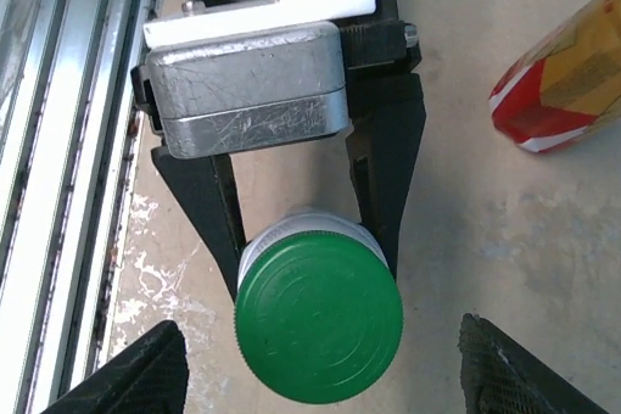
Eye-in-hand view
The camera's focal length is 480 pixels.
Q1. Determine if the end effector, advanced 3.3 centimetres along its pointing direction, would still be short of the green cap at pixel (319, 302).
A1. No.

